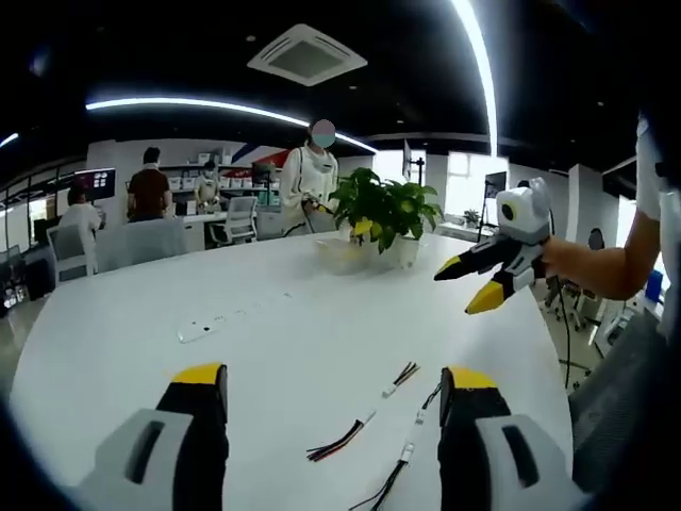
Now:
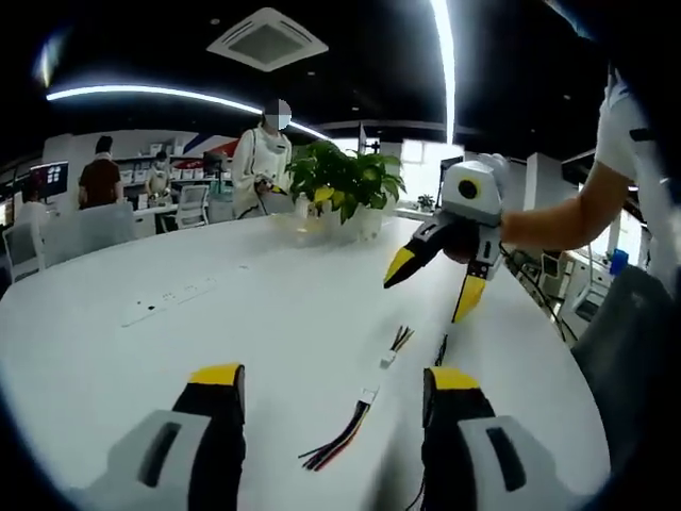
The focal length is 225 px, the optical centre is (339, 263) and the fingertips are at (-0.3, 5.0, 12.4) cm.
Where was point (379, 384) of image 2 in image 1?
[376, 409]
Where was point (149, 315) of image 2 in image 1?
[204, 335]
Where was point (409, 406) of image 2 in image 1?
[393, 432]
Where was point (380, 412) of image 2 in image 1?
[372, 432]
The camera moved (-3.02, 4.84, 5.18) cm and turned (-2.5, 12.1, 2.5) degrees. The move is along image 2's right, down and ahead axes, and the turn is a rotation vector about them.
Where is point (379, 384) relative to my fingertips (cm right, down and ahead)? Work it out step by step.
In image 1: (376, 409)
Lens distortion: too large to triangulate
Depth by eye ≈ 17.5 cm
Right of the camera ≈ 3.6 cm
Down from the camera ≈ 10.6 cm
Offset = (right, down, depth) - fingertips = (3.6, 10.6, 17.5) - (-0.3, 5.0, 12.4) = (3.9, 5.6, 5.1) cm
If I closed now, would that point be between the fingertips? no
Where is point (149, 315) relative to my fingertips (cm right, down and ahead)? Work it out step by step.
In image 1: (204, 335)
Lens distortion: too large to triangulate
Depth by eye ≈ 21.4 cm
Right of the camera ≈ -25.2 cm
Down from the camera ≈ 6.9 cm
Offset = (right, down, depth) - fingertips = (-25.2, 6.9, 21.4) - (-0.3, 5.0, 12.4) = (-24.9, 1.9, 9.0) cm
If I closed now, would that point be between the fingertips? no
